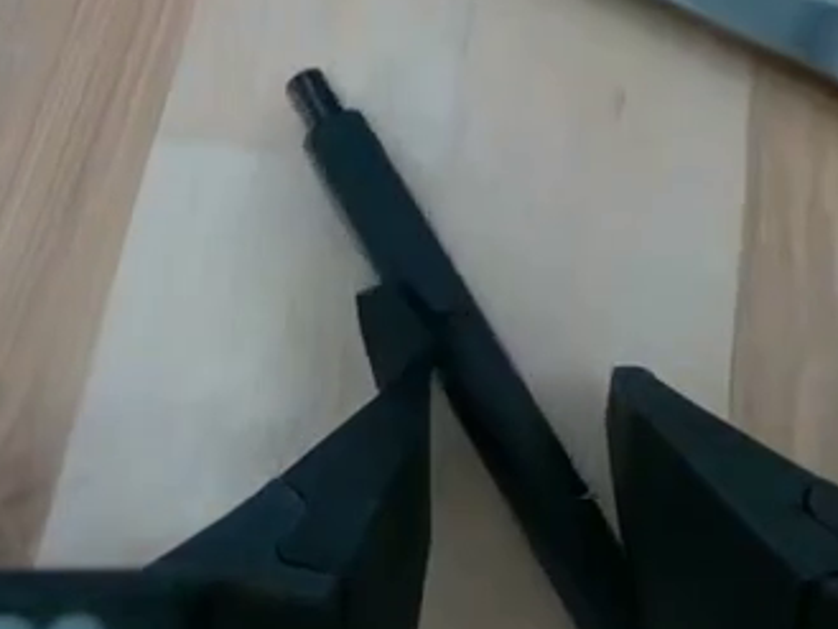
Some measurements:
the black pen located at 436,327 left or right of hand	left
